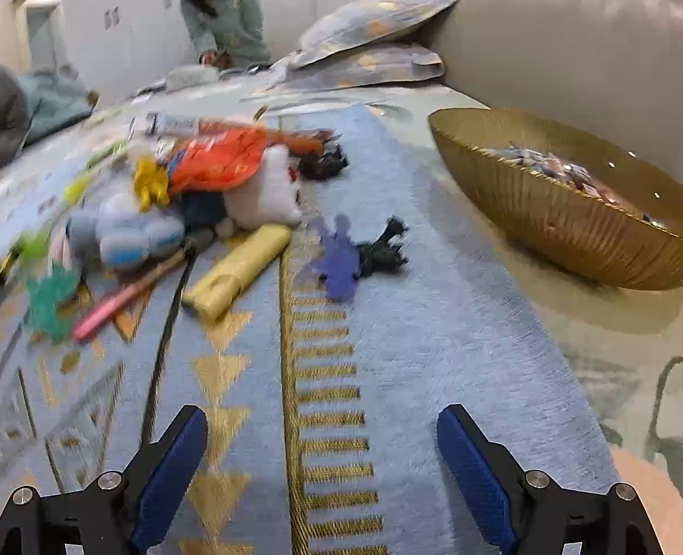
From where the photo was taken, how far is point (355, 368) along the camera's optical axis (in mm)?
138

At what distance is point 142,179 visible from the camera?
190 mm

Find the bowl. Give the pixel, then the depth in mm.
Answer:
(576, 214), 132 mm

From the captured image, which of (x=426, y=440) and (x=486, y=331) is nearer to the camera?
(x=426, y=440)

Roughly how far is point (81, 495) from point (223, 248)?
17.4 centimetres

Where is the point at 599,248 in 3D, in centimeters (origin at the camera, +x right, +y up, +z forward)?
(13.1, 1.9, 13.6)

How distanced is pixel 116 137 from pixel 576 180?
0.729 metres

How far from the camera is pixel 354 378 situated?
134 mm

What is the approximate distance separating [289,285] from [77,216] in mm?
152

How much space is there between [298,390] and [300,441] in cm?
2.2

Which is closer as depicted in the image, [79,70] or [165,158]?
[165,158]

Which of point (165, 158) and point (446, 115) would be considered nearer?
point (165, 158)

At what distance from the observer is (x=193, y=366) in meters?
0.137

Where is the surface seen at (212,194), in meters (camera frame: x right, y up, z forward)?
(-0.082, 0.056, 0.206)

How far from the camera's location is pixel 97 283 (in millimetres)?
184

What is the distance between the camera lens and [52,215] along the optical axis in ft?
0.912

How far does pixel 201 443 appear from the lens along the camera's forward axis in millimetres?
98

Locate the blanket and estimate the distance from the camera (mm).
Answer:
[427, 341], 148 mm

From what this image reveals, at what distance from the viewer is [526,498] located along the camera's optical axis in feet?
0.196
